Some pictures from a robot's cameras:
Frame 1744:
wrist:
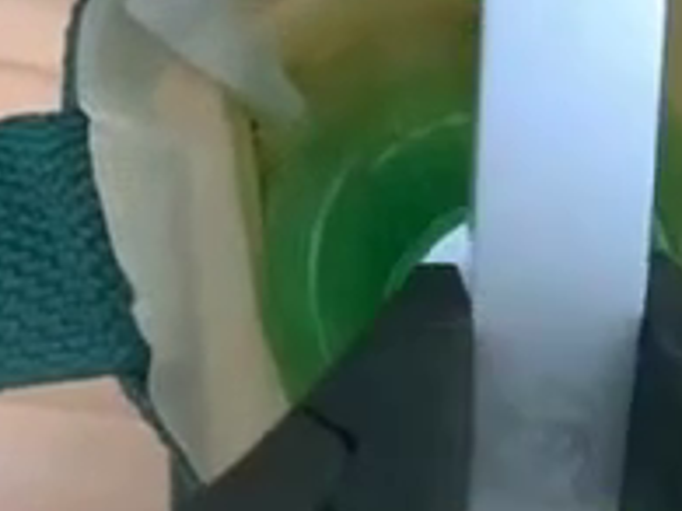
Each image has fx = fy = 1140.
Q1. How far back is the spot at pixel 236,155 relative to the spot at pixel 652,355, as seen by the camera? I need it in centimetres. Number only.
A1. 4.8

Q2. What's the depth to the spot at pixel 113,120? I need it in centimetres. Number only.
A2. 12.0

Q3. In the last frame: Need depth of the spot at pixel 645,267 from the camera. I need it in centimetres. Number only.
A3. 9.4

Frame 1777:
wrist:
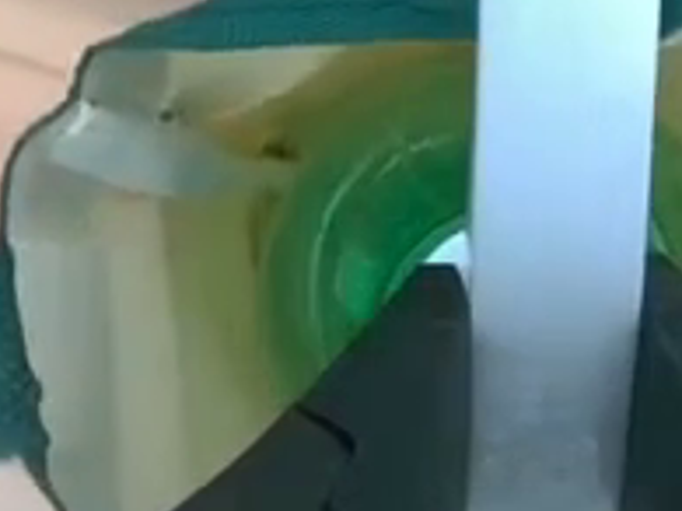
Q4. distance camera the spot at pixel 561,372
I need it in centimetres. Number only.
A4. 9.6

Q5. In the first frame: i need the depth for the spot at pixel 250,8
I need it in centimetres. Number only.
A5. 12.6

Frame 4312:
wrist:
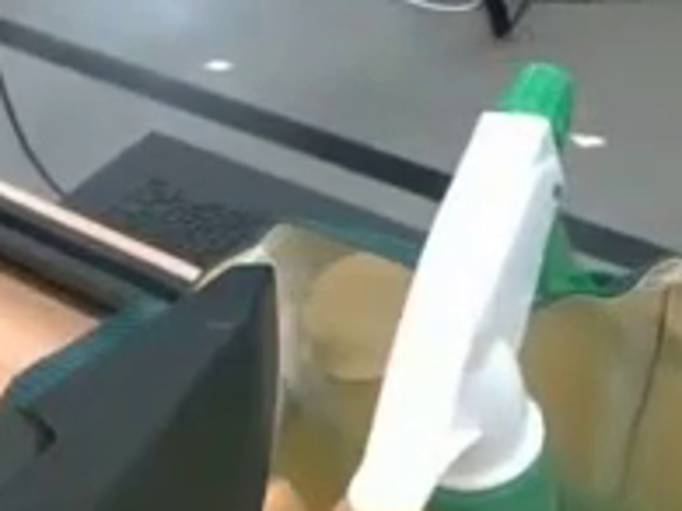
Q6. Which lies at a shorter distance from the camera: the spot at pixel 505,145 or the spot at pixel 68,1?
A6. spot at pixel 505,145

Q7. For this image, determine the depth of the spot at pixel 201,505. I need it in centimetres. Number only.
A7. 8.2

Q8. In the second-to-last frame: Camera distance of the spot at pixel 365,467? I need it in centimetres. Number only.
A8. 6.7

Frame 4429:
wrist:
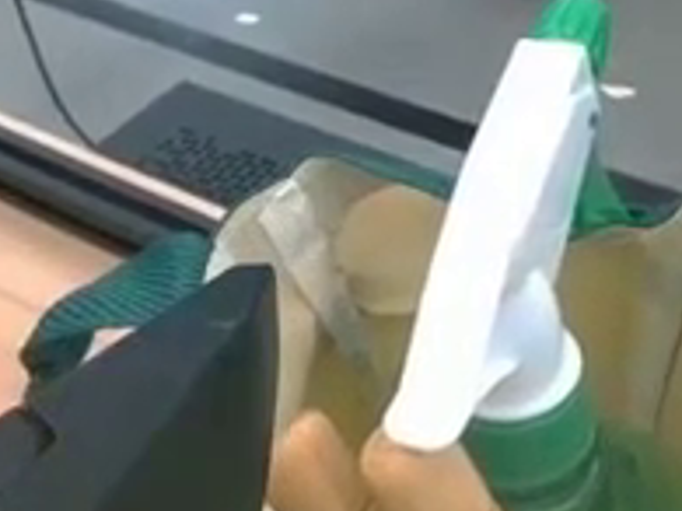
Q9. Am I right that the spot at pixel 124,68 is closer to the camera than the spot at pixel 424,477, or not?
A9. no

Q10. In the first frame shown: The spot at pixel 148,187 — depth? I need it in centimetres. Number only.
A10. 12.2

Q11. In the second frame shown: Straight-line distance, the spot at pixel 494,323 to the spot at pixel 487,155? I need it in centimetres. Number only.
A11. 1.4

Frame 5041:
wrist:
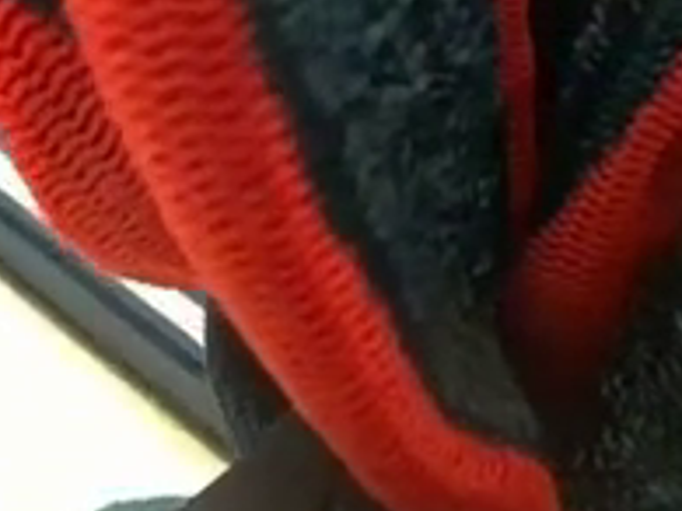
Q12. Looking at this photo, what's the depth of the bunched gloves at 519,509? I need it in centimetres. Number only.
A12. 6.7

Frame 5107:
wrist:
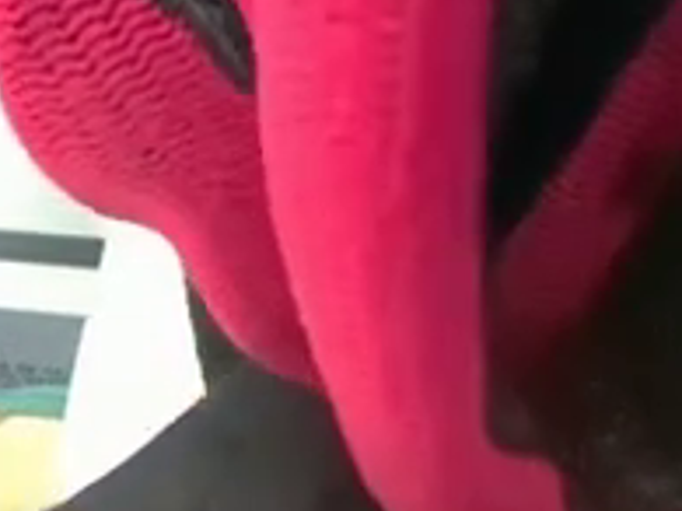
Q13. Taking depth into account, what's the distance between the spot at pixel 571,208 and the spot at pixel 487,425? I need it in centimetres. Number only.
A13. 1.4

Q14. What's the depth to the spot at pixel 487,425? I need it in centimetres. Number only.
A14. 6.8

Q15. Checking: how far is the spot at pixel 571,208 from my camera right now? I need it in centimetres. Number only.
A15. 6.6

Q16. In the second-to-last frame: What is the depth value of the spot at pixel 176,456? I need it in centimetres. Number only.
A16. 39.5

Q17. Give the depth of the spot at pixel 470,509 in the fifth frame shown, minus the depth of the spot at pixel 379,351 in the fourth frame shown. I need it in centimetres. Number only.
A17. -16.9

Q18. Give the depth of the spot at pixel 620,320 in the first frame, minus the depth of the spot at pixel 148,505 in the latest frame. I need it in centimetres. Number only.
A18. 2.7

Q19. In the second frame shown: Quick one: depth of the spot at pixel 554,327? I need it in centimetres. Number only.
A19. 9.4

